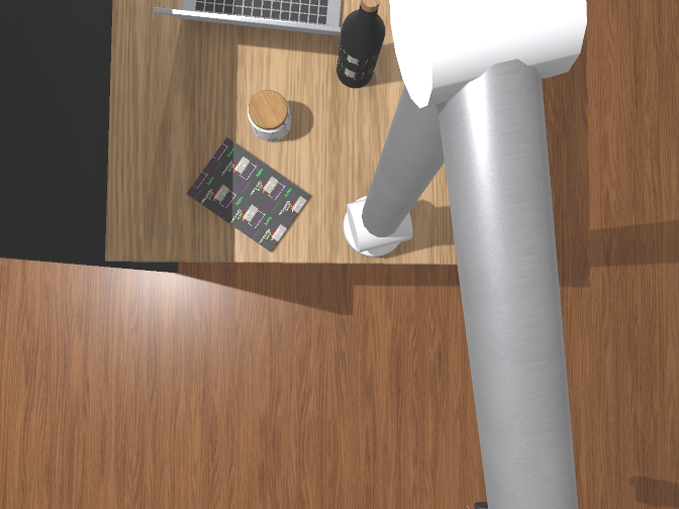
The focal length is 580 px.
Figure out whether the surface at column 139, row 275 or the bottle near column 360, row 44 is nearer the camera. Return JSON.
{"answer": "bottle near column 360, row 44"}

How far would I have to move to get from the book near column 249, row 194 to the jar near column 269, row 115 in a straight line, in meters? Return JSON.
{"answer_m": 0.166}

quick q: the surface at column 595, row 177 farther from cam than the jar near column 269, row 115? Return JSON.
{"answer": true}

